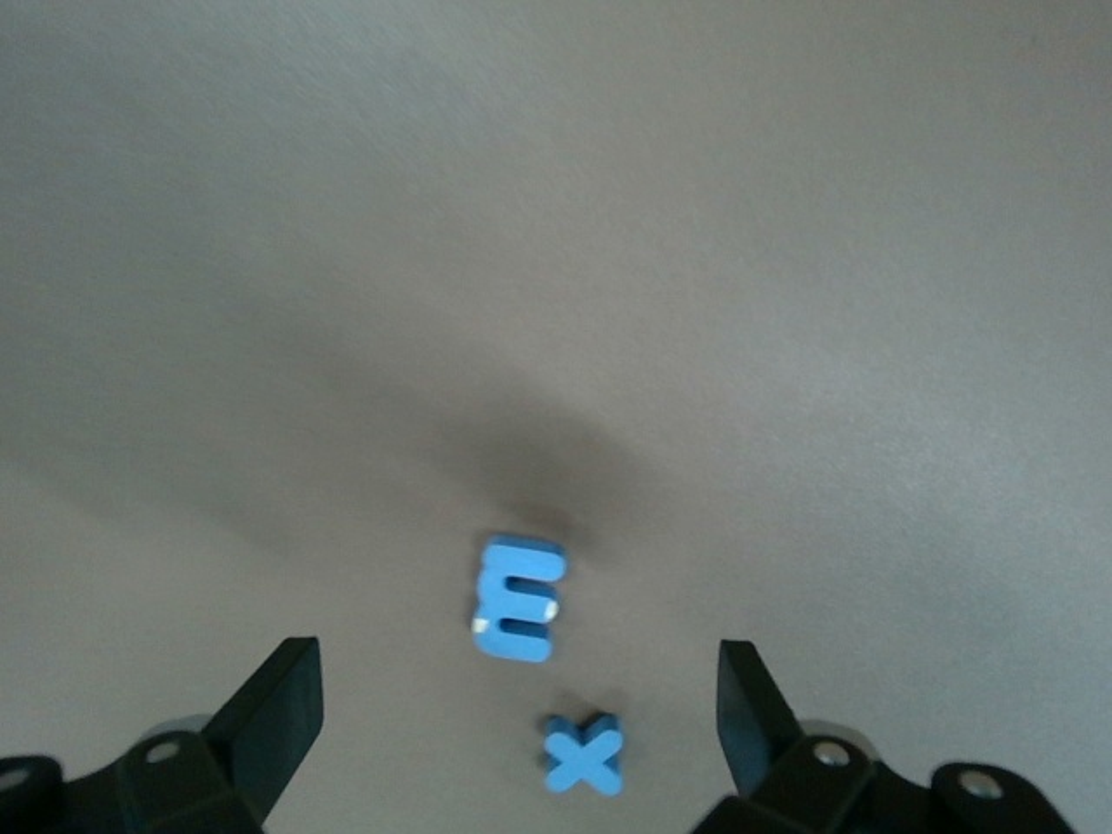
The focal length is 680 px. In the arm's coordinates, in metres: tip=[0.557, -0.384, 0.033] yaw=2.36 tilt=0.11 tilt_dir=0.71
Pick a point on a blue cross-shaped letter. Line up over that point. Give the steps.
Blue cross-shaped letter: at (581, 754)
Going straight down, the gripper lands at: (527, 609)
Gap right in the image ≈ 0.015 m
Gap up in the image ≈ -0.050 m
Image right, in the arm's axes = (cos(yaw), sin(yaw)) = (cos(2.36), sin(2.36)) = (-0.710, 0.704)
Image up, in the arm's axes = (-sin(yaw), cos(yaw)) = (-0.704, -0.710)
Move = gap right * image right + gap up * image up = 0.015 * (-0.710, 0.704) + (-0.050) * (-0.704, -0.710) = (0.025, 0.046) m
Goal = tip + move = (0.557, -0.384) + (0.025, 0.046) = (0.582, -0.338) m
Distance to move = sqrt(0.025^2 + 0.046^2) = 0.052 m
Lined up before the move (within 0.02 m)? 0.052 >= 0.02, so no
